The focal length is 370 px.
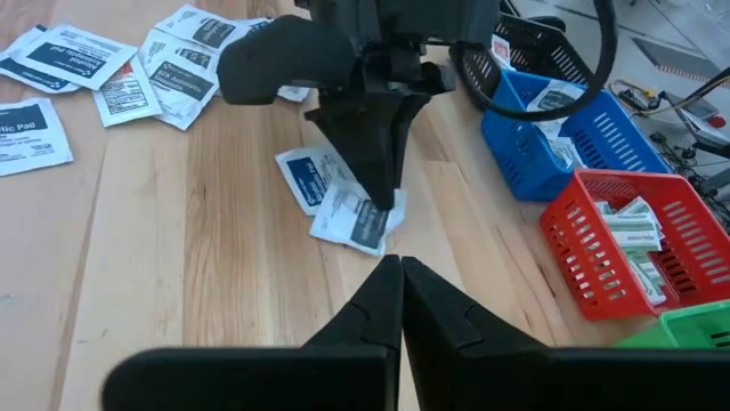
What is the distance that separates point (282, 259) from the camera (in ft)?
0.72

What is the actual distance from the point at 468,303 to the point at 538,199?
28.7 cm

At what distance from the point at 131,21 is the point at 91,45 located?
1.68 inches

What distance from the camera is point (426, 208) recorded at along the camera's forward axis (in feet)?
0.93

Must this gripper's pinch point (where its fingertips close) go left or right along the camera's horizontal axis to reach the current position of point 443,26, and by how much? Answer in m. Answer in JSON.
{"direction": "right", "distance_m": 0.030}

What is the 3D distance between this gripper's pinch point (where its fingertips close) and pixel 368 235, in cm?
14.0

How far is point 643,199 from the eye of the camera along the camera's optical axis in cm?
34.2

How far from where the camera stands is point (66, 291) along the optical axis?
171 mm

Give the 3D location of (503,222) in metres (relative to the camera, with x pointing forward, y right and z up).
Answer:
(0.306, 0.115, -0.013)

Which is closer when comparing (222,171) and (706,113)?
(222,171)

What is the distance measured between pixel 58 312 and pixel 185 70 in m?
0.18

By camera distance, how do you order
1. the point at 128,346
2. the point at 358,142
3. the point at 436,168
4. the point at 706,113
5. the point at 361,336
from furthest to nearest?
the point at 706,113
the point at 436,168
the point at 358,142
the point at 128,346
the point at 361,336

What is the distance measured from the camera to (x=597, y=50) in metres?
3.12

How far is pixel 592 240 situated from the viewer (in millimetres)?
265

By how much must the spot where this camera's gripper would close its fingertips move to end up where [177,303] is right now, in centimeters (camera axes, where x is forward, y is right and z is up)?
(7.7, -10.5, -3.0)

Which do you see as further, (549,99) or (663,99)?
(663,99)

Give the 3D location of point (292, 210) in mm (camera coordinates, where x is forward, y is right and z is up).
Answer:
(239, -47, -3)

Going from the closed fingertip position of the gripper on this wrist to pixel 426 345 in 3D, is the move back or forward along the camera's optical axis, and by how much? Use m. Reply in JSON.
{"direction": "back", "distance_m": 0.033}

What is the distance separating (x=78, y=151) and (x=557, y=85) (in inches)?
15.13

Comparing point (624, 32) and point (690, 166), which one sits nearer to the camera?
point (690, 166)

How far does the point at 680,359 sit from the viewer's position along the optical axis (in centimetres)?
3.5

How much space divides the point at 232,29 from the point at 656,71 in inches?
164.85

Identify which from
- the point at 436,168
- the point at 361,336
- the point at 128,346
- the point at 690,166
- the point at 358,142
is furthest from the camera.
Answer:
the point at 690,166

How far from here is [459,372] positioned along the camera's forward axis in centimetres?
5.8

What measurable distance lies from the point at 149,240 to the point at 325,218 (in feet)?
0.33

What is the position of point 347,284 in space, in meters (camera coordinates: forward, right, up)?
(0.225, -0.011, -0.047)

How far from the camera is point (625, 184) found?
0.32 m
